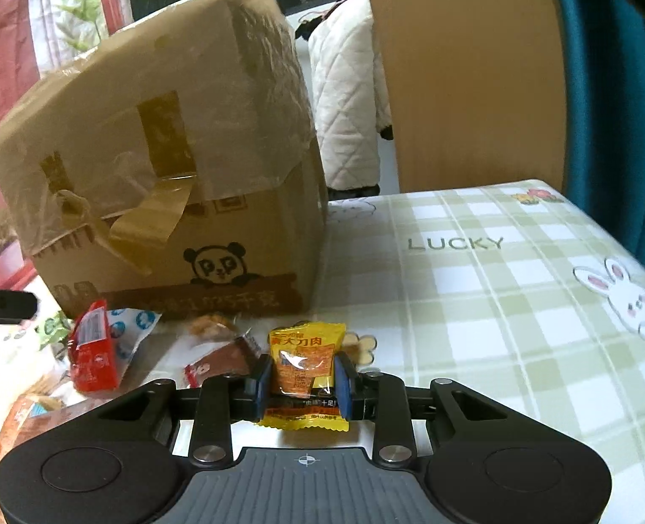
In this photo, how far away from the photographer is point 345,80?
647 mm

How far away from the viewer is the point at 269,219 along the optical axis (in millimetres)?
194

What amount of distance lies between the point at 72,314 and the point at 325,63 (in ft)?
2.43

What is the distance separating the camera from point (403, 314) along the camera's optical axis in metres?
0.21

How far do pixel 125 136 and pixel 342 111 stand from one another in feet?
2.03

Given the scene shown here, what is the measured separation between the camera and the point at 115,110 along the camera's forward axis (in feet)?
0.49

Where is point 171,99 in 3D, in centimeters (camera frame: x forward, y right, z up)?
(15.0, -8.5, 9.6)

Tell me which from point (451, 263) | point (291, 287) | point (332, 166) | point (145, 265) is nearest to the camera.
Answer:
point (145, 265)

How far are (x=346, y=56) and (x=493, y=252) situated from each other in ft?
1.94

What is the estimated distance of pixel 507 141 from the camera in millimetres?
439

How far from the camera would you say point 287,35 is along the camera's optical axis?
233 mm

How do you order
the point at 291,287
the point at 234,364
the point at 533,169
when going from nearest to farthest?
the point at 234,364, the point at 291,287, the point at 533,169

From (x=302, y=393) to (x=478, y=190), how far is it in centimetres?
36.9

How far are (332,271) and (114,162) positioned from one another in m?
0.20

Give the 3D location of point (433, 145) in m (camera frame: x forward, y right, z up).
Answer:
(0.527, 0.204, 0.215)

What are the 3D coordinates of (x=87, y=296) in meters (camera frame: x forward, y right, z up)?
(0.250, -0.234, -0.030)

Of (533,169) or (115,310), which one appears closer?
(115,310)

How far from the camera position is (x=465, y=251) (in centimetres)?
26.4

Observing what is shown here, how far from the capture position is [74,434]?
0.05 meters

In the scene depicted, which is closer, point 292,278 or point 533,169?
point 292,278

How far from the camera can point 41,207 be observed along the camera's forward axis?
0.19m

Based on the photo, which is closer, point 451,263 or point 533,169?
point 451,263

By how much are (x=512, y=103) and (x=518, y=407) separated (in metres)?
0.47
